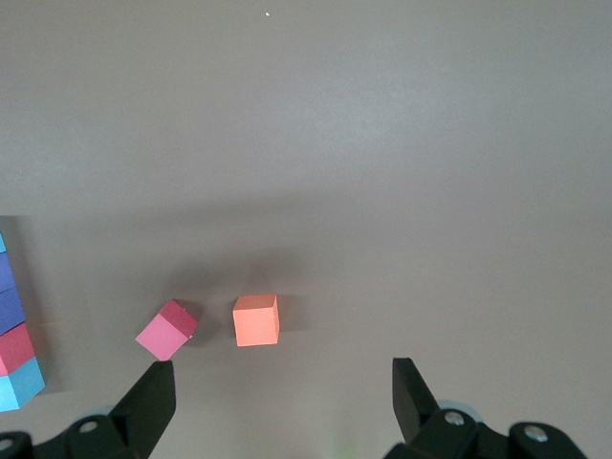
Estimate the distance that separates the spot at pixel (36, 156) and the spot at pixel (423, 445). In centimeters, please. Tell me briefly.
=> 66.9 centimetres or so.
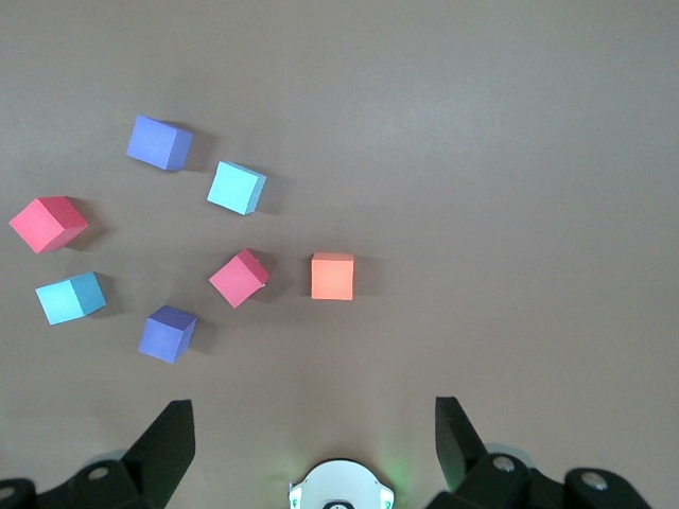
Estimate the distance that separates the spot at pixel (90, 220) and the spot at pixel (451, 310). In centimeters, please. Tell me briefly.
=> 60.6 centimetres or so.
